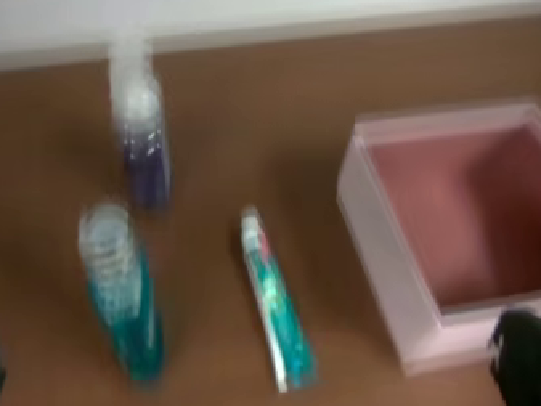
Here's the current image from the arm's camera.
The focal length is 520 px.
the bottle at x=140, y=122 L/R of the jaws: left
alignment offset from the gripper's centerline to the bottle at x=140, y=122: left 96 mm, down 97 mm
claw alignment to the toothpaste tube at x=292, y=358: right 32 mm, down 261 mm
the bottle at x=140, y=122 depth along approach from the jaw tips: 338 mm
